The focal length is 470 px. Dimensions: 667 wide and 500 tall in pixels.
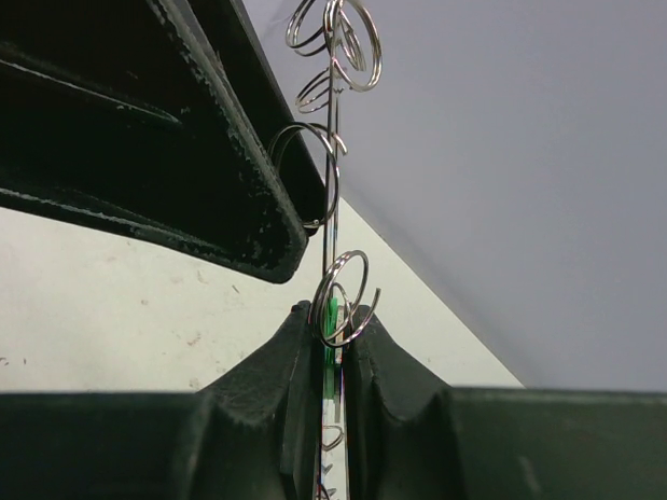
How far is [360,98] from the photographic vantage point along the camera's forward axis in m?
0.832

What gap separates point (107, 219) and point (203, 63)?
0.036 m

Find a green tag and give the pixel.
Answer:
(330, 365)

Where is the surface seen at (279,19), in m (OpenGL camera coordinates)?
(-0.100, 0.429, -0.870)

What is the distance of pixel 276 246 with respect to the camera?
0.323 feet

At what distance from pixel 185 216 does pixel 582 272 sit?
74.5 centimetres

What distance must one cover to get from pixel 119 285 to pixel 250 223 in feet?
1.339

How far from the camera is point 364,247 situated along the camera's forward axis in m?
0.775

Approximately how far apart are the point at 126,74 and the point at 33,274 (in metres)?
0.401

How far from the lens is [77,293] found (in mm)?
424

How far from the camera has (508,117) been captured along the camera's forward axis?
2.325 ft

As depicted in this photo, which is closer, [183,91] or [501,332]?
[183,91]

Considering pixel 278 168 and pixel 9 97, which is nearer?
pixel 9 97

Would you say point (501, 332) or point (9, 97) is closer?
point (9, 97)

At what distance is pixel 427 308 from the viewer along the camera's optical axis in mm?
754

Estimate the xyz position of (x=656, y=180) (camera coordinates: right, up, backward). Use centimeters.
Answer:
(44.2, 9.5, -62.6)

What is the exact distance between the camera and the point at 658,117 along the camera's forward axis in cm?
60.5

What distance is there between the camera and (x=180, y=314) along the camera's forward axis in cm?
47.4
